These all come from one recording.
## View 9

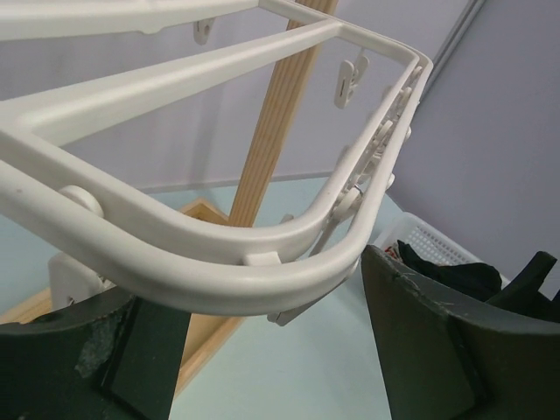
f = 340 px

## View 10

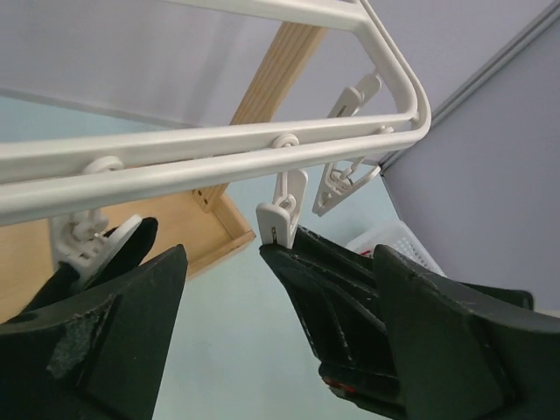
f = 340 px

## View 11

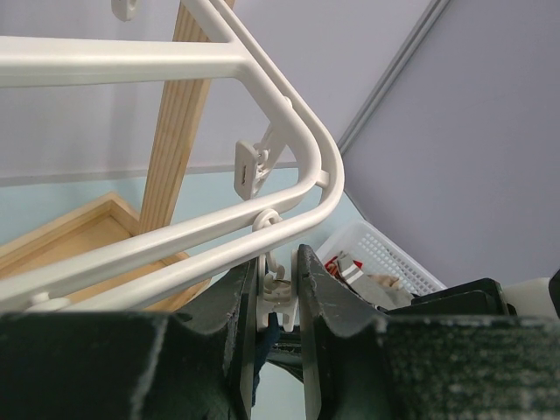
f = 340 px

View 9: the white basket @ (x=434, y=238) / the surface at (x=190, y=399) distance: 65 centimeters
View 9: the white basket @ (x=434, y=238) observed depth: 84 centimeters
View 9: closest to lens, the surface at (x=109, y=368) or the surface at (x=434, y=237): The surface at (x=109, y=368)
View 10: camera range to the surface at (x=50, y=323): 7 centimeters
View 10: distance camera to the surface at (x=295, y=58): 41 centimeters
